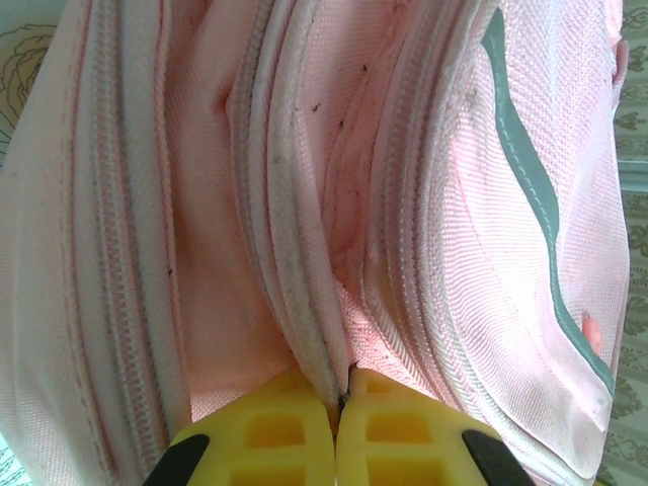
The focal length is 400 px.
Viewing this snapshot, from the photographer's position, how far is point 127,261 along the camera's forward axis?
7.4 centimetres

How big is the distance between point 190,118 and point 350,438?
6.6 centimetres

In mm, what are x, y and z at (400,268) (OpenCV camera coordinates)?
(15, 5, 83)

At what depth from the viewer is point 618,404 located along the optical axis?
2.062 feet

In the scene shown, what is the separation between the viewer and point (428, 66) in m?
0.07

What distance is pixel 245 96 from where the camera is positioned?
0.233 feet

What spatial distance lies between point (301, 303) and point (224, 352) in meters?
0.03

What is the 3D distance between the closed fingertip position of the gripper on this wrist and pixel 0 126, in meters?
0.12

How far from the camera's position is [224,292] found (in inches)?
3.46

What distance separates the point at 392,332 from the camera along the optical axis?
0.09 metres

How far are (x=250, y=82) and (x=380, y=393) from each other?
6.3cm

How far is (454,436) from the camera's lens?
6.2 cm

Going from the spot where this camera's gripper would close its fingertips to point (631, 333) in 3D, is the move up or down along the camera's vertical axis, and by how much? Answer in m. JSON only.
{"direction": "down", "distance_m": 0.116}

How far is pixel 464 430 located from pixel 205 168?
0.07 m

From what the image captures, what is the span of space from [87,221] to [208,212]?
0.02 metres

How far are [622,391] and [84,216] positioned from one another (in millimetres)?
802

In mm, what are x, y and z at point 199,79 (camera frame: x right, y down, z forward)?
(-25, -32, 77)

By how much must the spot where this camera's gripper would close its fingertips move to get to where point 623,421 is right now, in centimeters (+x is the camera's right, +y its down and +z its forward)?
(46.6, 24.7, 52.4)

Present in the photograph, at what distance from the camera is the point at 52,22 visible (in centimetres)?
11.8

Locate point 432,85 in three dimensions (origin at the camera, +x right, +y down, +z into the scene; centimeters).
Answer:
(2.0, -3.0, 7.3)

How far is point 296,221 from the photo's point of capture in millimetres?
73

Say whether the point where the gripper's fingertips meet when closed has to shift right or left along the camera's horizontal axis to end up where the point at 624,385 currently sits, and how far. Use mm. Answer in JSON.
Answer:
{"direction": "right", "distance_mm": 479}
